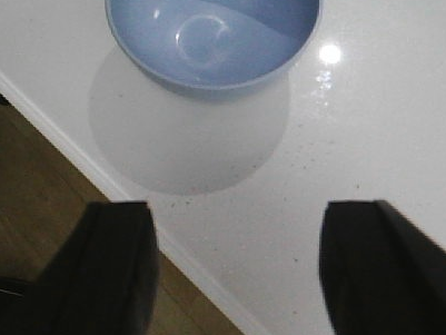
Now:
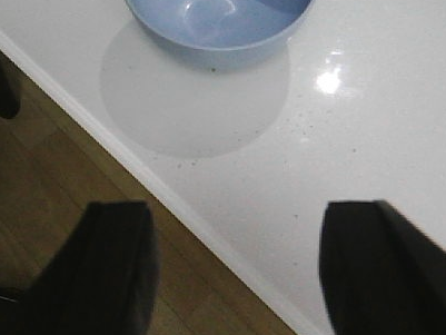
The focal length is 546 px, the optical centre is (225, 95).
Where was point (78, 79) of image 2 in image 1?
[64, 109]
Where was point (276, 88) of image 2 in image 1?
[275, 117]
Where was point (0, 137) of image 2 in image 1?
out of view
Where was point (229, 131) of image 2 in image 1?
[226, 167]
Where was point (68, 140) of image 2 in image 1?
hidden
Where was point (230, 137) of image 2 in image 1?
[227, 173]
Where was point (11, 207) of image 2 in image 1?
[10, 196]
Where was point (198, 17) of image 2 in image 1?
[192, 38]
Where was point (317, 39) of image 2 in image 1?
[319, 61]
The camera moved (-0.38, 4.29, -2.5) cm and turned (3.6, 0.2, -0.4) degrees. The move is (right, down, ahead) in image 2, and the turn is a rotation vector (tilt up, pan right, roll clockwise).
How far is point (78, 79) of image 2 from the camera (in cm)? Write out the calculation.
Same point in image 1: (64, 109)
Lens distortion: small
Without the rotation = (64, 109) rotated by (-3.6, -0.2, 0.4) degrees = (61, 142)
Shift in y = 142 - 79 = 63 px
Pixels from centre = 142 - 95 = 47 px
Depth = (focal length * move down - pixels from centre * move ahead) / shift = (546 * 4.29 - 47 * (-2.5)) / 63 = (2342.34 - (-117.5)) / 63 = 2459.84 / 63 = 39.0 cm
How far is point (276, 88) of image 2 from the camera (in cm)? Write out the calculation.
Same point in image 1: (275, 117)
Lens distortion: small
Without the rotation = (275, 117) rotated by (-3.6, -0.2, 0.4) degrees = (273, 152)
Shift in y = 152 - 88 = 64 px
Pixels from centre = 152 - 95 = 57 px
Depth = (focal length * move down - pixels from centre * move ahead) / shift = (546 * 4.29 - 57 * (-2.5)) / 64 = (2342.34 - (-142.5)) / 64 = 2484.84 / 64 = 38.8 cm
